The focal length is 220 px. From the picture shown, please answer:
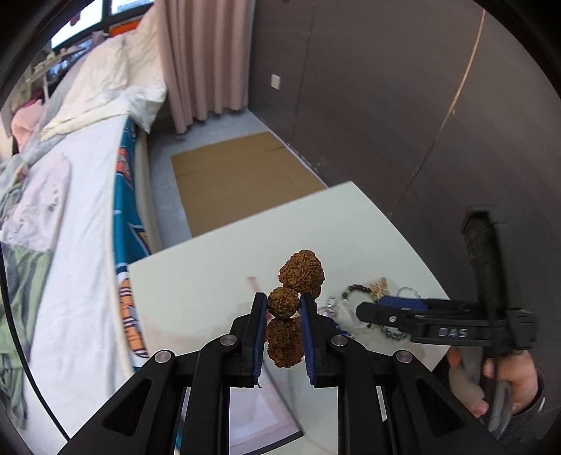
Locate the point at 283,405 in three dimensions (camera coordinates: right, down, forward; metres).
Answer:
(0.001, 0.189, 0.199)

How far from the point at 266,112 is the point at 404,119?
105.1 centimetres

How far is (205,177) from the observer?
103.2cm

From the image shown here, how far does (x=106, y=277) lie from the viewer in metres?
0.252

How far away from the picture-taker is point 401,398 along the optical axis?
4.5cm

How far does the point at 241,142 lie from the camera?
124.3 cm

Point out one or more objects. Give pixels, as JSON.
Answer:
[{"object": "brown seed bracelet", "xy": [284, 303]}]

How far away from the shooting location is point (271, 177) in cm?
107.4

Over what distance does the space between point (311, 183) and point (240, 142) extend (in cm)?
55.9

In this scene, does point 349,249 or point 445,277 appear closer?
point 349,249

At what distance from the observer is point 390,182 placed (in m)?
0.715

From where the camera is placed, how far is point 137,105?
2.177 feet

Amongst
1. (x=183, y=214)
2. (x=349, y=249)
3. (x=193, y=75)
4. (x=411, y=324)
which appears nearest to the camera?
(x=411, y=324)

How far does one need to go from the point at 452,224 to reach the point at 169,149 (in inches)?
59.84

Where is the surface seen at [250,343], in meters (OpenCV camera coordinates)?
(-0.012, 0.039, 0.076)

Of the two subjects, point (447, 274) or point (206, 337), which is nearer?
point (206, 337)

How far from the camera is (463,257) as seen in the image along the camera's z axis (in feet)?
1.709

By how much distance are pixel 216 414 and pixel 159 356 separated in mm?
35
